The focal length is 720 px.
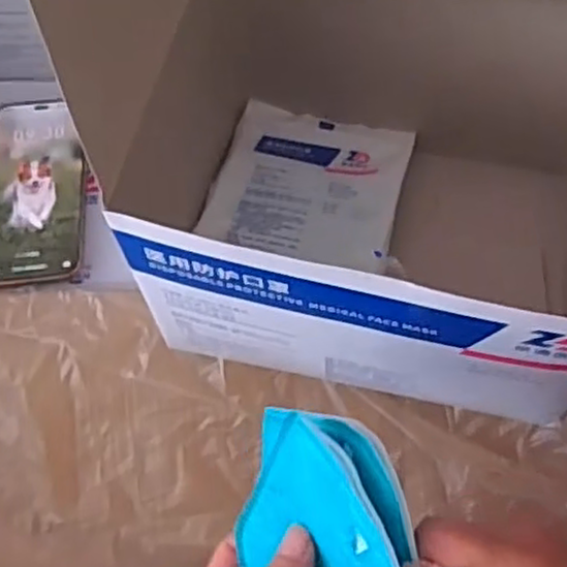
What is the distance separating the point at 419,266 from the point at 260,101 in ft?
0.578

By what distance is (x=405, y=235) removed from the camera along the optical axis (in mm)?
530

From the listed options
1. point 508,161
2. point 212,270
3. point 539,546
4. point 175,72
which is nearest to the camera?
point 539,546

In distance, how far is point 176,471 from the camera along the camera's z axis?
21.19 inches

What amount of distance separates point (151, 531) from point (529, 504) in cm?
26.8

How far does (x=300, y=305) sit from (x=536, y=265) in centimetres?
22.4

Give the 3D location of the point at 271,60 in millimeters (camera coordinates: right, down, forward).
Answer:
(-9, -165, 515)

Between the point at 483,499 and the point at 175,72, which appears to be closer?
the point at 175,72

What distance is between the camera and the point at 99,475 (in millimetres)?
541

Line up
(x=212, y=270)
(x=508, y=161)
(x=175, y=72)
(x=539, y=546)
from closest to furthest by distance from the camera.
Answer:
(x=539, y=546), (x=212, y=270), (x=175, y=72), (x=508, y=161)

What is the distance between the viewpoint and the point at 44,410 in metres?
0.524

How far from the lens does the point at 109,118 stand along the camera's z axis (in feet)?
1.119

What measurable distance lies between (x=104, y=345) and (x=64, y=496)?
4.38 inches

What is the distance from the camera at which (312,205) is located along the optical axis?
506 millimetres

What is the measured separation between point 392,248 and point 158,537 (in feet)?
0.862

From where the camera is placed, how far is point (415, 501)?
53.8 cm

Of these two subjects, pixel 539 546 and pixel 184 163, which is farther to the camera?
pixel 184 163

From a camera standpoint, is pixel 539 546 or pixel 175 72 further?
pixel 175 72

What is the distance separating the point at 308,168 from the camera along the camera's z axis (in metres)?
0.522

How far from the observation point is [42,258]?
533mm

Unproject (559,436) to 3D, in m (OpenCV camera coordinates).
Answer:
(0.194, 0.105, 0.514)

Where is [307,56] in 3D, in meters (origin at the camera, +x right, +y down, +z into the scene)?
(0.017, -0.167, 0.511)
